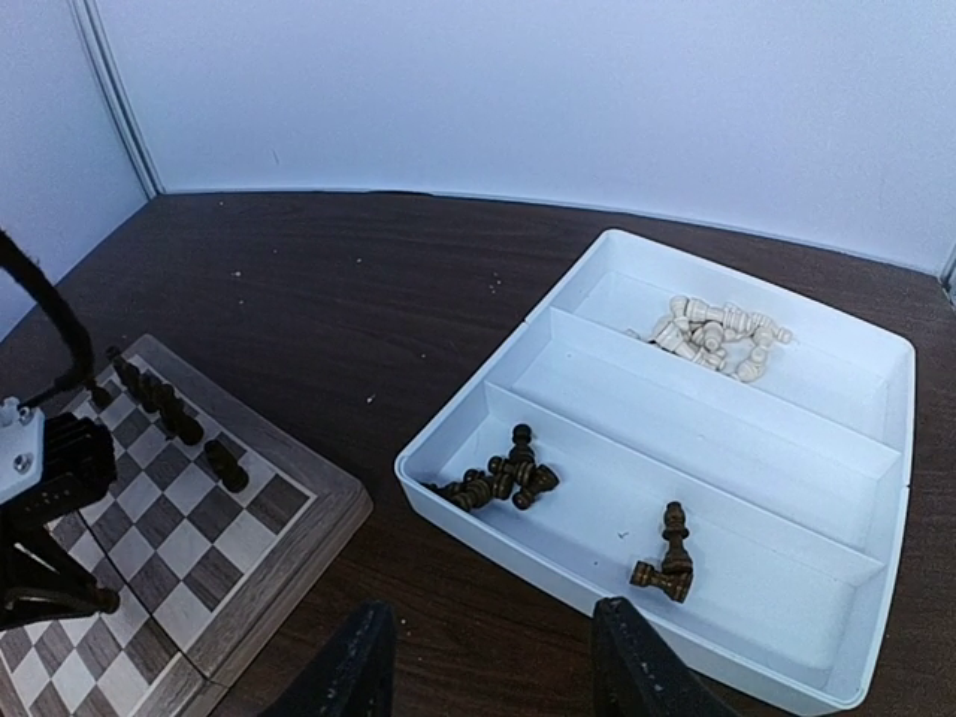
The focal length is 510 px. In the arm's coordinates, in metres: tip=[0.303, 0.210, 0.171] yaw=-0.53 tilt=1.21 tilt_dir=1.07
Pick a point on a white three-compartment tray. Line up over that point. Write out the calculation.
White three-compartment tray: at (784, 466)
Where the gripper would land: (527, 706)
Gap right in the picture ≈ 0.171 m
Gap up in the picture ≈ 0.120 m
Picture right, in the arm's axes = (cos(yaw), sin(yaw)) = (cos(-0.53), sin(-0.53)) = (0.863, -0.506)
Picture up, in the arm's axes = (-sin(yaw), cos(yaw)) = (0.506, 0.863)
Move = gap right × picture right + gap up × picture up = 0.171 × (0.863, -0.506) + 0.120 × (0.506, 0.863) = (0.208, 0.017) m
New position = tip + move = (0.303, 0.210) + (0.208, 0.017) = (0.511, 0.227) m
Length of the move = √(0.208² + 0.017²) = 0.209 m
Already lined up (within 0.02 m)? 0.209 ≥ 0.02, so no
